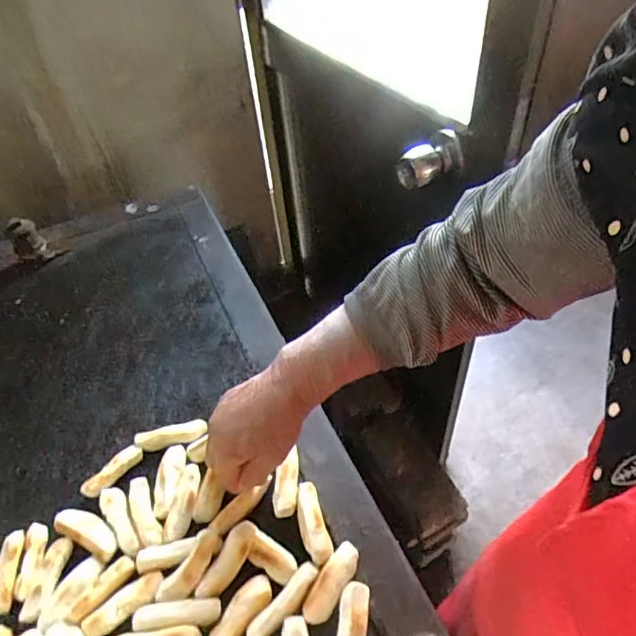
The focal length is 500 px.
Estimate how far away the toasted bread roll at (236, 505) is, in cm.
44.9
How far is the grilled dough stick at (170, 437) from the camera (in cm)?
51.0
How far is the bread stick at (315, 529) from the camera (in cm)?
44.4
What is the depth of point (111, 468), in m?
0.481
